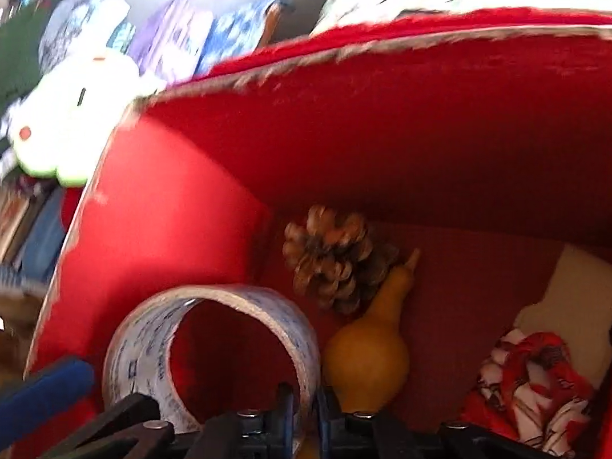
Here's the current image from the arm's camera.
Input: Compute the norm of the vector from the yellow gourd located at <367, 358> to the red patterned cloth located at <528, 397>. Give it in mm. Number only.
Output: 68
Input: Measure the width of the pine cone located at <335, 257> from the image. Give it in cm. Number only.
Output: 5.3
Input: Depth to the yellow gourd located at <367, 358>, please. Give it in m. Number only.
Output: 0.175
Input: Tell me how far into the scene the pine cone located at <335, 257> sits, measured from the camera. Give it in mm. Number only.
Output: 198
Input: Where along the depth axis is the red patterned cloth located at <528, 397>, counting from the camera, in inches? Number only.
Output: 5.4
